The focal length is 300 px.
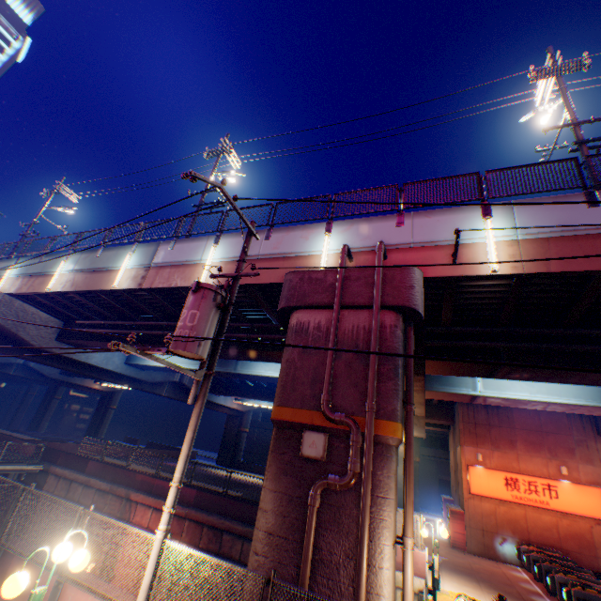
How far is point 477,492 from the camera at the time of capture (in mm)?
18766

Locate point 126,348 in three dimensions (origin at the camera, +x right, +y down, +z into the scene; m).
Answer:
(-2.96, 0.82, 5.11)

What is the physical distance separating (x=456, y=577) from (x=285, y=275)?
15.3 m

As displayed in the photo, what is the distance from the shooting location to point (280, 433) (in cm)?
764

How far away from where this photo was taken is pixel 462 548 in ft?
59.4

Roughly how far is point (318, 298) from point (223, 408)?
3366 cm

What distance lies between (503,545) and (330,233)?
20854 millimetres

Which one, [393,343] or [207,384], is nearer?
[207,384]

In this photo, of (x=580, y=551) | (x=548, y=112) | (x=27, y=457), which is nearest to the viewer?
(x=548, y=112)

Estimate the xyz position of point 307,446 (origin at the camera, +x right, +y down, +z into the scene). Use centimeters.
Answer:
(17, 344, 709)

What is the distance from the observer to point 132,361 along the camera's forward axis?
77.9 feet

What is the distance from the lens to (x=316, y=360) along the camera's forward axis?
8125 millimetres

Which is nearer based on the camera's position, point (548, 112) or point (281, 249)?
point (281, 249)

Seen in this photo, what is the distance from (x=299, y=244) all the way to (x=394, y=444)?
23.9 ft

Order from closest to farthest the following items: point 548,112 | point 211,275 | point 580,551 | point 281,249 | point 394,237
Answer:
point 211,275 < point 394,237 < point 281,249 < point 548,112 < point 580,551

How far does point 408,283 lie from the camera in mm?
8195

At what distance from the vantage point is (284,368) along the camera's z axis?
8.41 meters

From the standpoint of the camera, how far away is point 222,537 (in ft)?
50.1

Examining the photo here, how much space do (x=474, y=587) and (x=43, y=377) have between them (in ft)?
173

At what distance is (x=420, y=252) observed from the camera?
940 cm

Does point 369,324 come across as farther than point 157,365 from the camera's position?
No

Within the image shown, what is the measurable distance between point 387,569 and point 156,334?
14784 millimetres

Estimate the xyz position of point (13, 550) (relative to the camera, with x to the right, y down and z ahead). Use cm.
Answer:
(-644, 562, 675)
